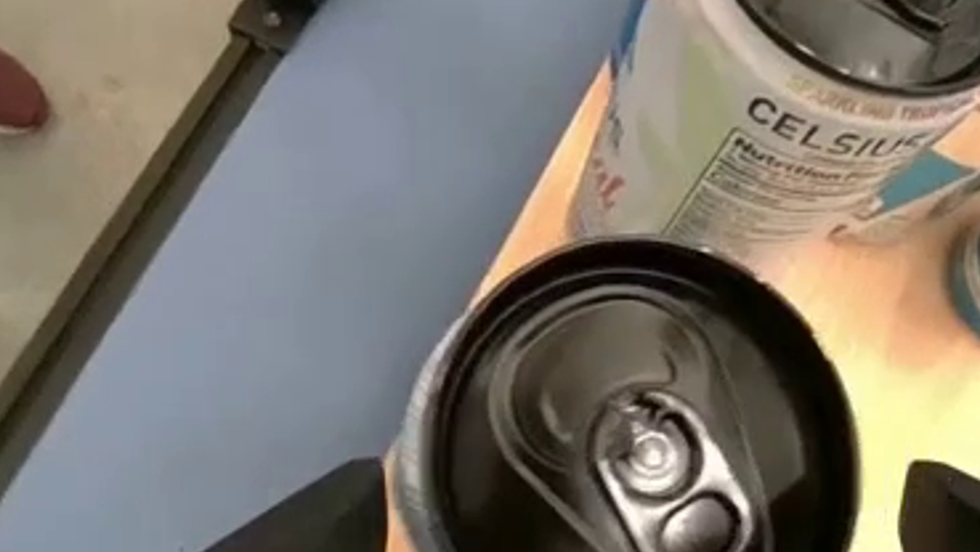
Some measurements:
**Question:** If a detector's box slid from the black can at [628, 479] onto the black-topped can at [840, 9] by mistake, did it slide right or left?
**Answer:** right

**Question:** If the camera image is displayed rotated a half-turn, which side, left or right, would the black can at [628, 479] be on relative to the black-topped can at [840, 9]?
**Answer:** right

